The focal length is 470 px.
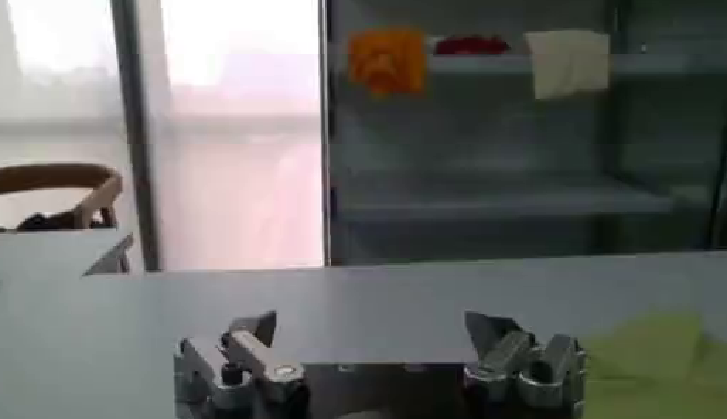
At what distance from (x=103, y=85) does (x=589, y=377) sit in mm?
1757

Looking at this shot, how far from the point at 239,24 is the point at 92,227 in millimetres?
823

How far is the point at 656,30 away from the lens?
1.312 meters

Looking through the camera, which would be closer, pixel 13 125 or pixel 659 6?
pixel 659 6

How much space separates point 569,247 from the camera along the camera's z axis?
1640 mm

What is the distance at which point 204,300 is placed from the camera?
0.548 m

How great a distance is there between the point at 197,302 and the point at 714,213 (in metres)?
1.228

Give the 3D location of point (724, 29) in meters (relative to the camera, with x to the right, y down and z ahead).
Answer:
(0.840, -0.420, 1.114)

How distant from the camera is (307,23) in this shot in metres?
1.587

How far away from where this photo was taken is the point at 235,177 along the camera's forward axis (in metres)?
1.721

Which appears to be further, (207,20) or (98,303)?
(207,20)

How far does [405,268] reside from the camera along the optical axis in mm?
644

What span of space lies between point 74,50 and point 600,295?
1.780 metres

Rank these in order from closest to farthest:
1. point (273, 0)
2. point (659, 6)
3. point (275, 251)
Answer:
point (659, 6), point (273, 0), point (275, 251)

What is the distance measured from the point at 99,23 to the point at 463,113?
1.284 m

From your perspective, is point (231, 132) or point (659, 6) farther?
point (231, 132)

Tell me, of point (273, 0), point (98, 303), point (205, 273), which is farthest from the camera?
point (273, 0)

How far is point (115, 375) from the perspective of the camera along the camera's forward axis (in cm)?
40.6

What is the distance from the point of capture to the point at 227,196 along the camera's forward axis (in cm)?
173.7

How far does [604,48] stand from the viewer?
1.146 meters

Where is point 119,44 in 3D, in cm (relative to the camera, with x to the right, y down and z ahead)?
(-84.7, -57.1, 157.1)

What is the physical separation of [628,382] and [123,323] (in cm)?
49.4

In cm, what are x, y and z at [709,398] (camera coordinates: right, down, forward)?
(27.7, 15.1, 38.5)
